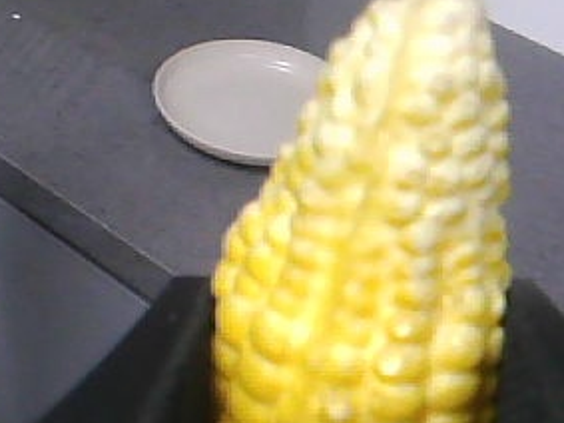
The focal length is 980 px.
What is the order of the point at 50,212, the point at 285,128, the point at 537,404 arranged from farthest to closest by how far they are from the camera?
the point at 285,128 > the point at 50,212 > the point at 537,404

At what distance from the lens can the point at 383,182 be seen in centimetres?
10.5

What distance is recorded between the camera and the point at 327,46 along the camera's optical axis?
41.01 inches

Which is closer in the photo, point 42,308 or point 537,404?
point 537,404

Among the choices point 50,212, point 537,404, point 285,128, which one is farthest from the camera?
point 285,128

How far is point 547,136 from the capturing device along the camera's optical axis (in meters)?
0.989

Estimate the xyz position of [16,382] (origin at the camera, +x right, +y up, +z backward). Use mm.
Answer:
(-258, -164, -1019)

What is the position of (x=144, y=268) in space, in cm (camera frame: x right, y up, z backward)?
(-10.7, -4.4, -79.4)

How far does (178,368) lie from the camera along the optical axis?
100mm

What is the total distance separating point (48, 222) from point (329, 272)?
77.1cm

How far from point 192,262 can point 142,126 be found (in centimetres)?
18.0

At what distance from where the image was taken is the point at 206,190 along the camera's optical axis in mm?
856

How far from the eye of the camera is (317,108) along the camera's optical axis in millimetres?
111

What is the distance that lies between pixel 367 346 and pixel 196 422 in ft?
0.064

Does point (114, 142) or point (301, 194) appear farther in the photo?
point (114, 142)

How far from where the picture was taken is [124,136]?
2.939 ft

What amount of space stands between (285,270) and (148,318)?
0.052ft

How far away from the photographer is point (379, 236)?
105mm

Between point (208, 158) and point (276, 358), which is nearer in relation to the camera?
point (276, 358)

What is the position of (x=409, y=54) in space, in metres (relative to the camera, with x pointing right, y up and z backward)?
(0.014, 0.017, -0.106)

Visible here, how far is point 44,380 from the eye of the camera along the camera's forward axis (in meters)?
0.979

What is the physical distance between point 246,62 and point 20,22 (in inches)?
9.11
